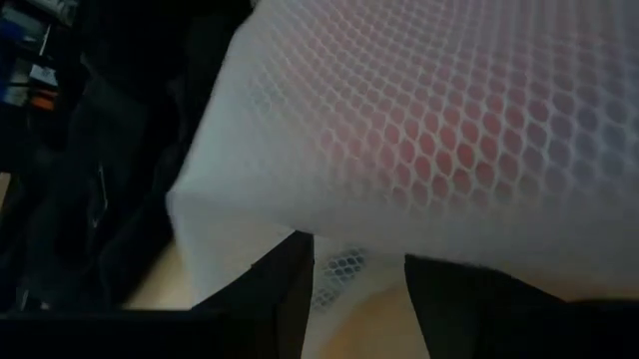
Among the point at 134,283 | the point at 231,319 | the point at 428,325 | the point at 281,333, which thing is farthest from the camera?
the point at 134,283

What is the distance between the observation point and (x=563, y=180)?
70 millimetres

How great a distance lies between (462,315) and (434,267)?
0.01 metres

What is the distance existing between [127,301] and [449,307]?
0.32m

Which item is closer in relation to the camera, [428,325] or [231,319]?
[231,319]

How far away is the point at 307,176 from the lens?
96 mm

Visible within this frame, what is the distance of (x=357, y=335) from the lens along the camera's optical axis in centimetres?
14.5

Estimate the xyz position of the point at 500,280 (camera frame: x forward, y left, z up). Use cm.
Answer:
(6.5, -3.6, -2.0)

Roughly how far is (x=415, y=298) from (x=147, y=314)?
0.07 metres

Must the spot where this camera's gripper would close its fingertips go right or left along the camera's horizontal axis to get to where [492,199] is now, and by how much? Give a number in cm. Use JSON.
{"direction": "right", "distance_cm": 3.0}

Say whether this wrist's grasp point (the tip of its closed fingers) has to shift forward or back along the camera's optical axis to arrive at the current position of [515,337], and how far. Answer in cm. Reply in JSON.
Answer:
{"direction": "back", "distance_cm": 6.0}

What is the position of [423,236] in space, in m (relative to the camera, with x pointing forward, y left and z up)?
(0.086, -0.027, -0.014)

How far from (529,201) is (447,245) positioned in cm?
2.2

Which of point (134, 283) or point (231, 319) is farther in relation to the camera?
point (134, 283)

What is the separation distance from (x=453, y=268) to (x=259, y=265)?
0.142 feet

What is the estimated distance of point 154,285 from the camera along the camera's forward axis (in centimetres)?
27.4

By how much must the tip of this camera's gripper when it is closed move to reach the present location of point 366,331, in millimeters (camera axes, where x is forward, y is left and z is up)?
(34, -10, -47)

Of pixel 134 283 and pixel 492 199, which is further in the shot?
pixel 134 283

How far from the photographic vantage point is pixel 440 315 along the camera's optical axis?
0.07 meters

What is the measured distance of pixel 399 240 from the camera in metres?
0.09

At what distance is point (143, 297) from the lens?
280 mm

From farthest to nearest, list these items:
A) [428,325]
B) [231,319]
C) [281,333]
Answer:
1. [428,325]
2. [281,333]
3. [231,319]

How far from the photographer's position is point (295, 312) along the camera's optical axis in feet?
0.23

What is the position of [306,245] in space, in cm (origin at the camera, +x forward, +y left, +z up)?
(8.7, 0.4, -1.7)

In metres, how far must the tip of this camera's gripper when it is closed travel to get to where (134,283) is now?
0.27

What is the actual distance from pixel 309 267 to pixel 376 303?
69 mm

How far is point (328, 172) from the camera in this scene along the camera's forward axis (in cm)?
9.3
